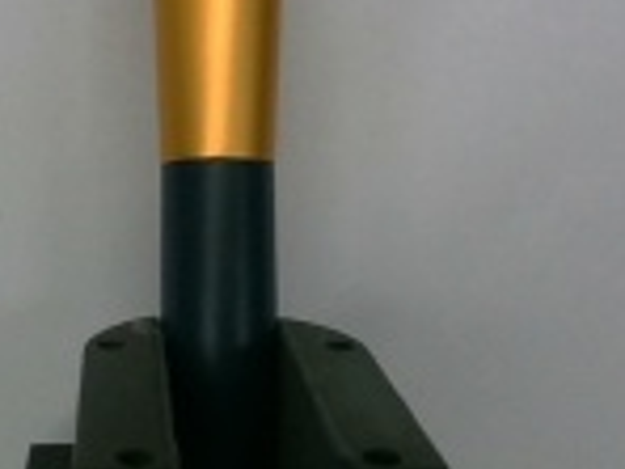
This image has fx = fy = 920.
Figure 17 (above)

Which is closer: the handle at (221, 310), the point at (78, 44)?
the handle at (221, 310)
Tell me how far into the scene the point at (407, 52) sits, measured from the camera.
5.2 inches
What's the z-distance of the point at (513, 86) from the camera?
5.3 inches
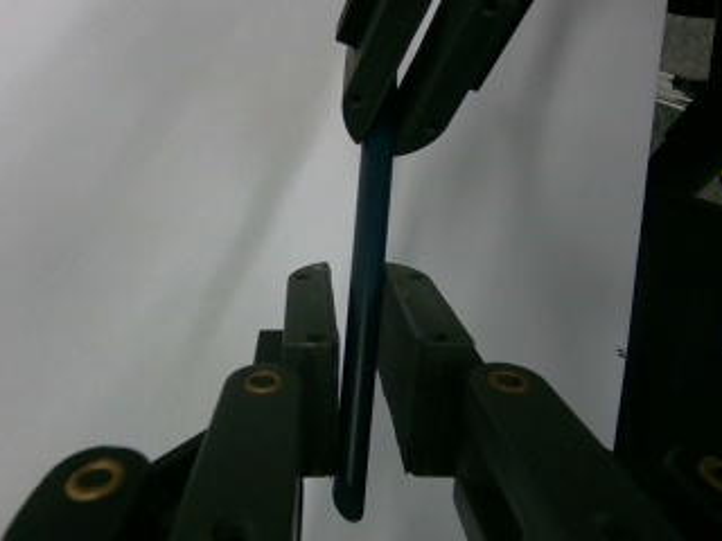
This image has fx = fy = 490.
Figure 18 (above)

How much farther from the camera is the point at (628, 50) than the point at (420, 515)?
3.7 inches
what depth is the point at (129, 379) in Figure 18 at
5.5 inches
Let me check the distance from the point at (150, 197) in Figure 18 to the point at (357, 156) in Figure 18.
3.0 inches
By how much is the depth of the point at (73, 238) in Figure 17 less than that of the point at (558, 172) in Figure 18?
3.2 inches
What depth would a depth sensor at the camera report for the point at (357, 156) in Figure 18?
7.3 inches
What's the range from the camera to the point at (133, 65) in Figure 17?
4.9 inches
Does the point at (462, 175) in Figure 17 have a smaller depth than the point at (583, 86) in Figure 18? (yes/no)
yes
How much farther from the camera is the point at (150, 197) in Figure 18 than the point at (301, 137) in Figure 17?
1.4 inches
